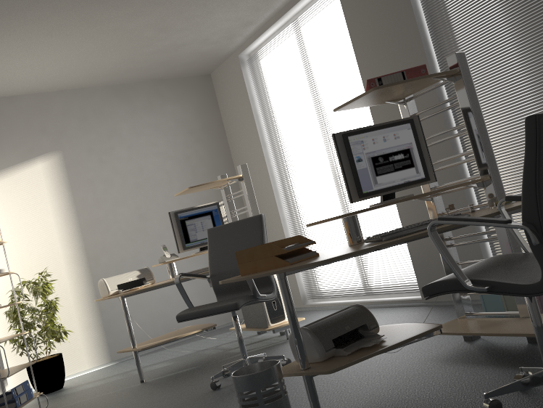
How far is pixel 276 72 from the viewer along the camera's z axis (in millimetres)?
6749

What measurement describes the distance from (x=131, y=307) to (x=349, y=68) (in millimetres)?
3491

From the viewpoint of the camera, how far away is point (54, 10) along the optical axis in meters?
5.00

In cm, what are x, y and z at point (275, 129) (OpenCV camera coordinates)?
(4, -81, 702)

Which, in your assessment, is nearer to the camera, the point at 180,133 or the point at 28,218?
the point at 28,218

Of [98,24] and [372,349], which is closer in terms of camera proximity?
[372,349]

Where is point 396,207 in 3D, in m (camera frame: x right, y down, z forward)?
(1.05, 0.03, 5.36)

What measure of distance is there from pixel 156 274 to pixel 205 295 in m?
0.62

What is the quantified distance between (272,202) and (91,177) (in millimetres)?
1999

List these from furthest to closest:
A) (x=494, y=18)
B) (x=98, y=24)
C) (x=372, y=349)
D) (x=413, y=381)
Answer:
(x=98, y=24)
(x=494, y=18)
(x=413, y=381)
(x=372, y=349)

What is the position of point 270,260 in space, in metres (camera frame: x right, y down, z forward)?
(0.00, 0.25, 2.91)

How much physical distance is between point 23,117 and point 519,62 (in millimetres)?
5040

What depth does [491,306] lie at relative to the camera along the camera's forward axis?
4186 millimetres

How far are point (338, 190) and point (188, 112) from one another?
2365 millimetres

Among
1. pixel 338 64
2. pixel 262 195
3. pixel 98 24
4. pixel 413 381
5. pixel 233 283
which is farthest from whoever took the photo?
pixel 262 195

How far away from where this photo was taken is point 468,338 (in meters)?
3.71

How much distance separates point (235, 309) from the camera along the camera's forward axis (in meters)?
4.06

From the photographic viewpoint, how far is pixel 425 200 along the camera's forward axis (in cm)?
370

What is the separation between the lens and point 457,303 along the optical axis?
373cm

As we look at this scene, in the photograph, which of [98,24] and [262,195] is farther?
[262,195]

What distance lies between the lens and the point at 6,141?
6728 millimetres

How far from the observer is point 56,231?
22.4 feet

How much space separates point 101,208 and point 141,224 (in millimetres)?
469
